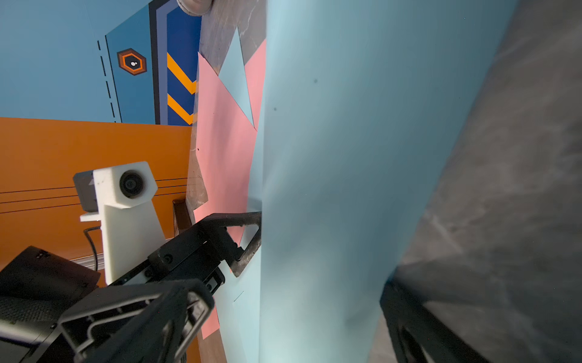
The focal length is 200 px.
Operator: how far do my fingers have to go to hit the pink sheet at column 255, row 66, each way
Robot: 30 mm to the left / 90 mm up / 160 mm forward
Operator: how far do my fingers have to go to hit the light blue paper at column 233, row 76, each way
Robot: 65 mm to the left / 80 mm up / 210 mm forward
